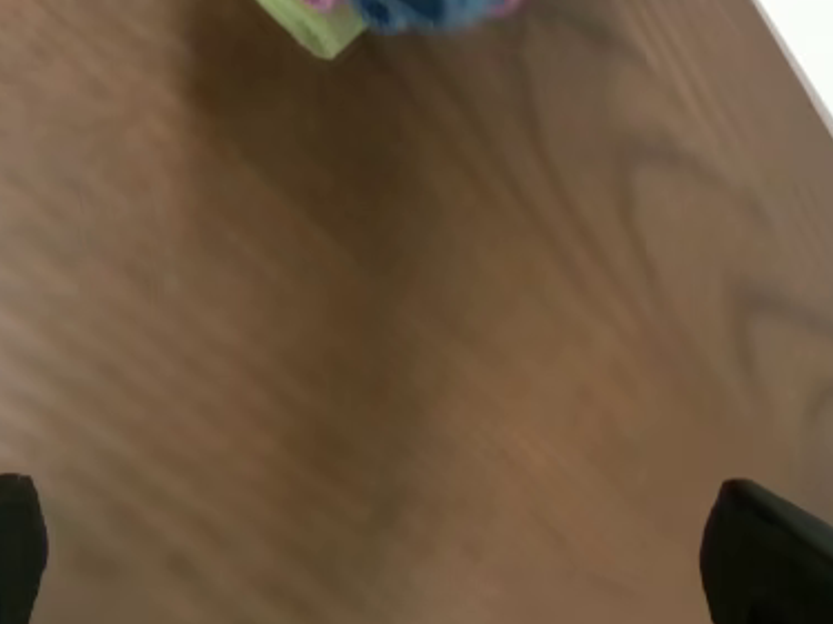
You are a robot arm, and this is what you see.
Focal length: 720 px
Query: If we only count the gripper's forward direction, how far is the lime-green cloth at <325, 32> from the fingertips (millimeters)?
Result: I'd say 168 millimeters.
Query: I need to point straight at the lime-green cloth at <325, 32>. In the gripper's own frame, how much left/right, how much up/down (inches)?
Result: Move the gripper 0.5 inches to the left and 1.4 inches up.
